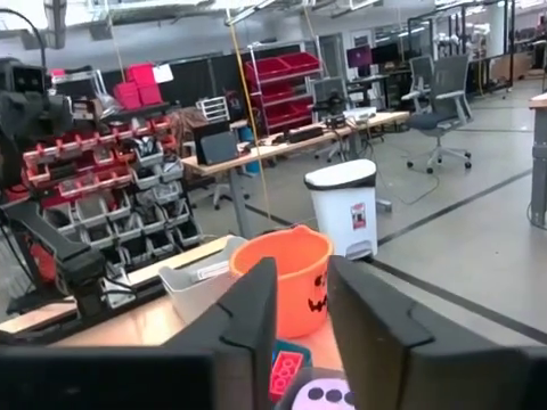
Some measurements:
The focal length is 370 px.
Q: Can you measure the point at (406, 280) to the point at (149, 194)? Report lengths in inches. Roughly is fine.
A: That's roughly 65 inches.
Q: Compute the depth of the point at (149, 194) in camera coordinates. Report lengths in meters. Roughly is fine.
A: 2.36 meters from the camera.
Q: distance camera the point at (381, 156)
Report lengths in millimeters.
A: Around 4578 millimeters.
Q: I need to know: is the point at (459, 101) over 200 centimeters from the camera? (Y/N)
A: Y.
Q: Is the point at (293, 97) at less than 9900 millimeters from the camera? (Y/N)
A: Y.
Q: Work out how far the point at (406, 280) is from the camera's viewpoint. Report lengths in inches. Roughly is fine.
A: About 85 inches from the camera.
